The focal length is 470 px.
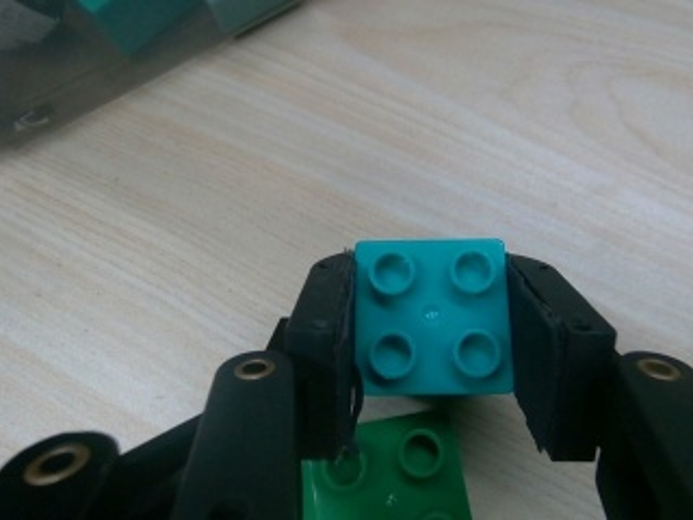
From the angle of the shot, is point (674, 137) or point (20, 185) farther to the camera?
point (20, 185)

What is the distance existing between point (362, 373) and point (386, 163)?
0.253ft

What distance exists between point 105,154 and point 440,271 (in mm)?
124

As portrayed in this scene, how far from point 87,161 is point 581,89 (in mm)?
158

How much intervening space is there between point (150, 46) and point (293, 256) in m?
0.088

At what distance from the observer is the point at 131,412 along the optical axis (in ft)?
0.430

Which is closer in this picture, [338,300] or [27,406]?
[338,300]

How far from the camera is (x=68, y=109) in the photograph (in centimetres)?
16.2

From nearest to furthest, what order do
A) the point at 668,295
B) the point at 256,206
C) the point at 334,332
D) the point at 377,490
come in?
the point at 334,332
the point at 377,490
the point at 668,295
the point at 256,206

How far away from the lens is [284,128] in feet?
0.497

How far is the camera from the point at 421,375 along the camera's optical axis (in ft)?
0.268

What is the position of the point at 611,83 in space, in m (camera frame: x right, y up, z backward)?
(0.083, 0.055, -0.139)

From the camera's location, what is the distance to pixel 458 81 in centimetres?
14.8

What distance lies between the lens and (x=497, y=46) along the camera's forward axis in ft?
0.490

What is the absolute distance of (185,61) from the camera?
165 mm

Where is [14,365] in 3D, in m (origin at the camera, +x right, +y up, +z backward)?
(-0.093, -0.030, -0.140)

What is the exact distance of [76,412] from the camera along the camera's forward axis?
5.25 inches
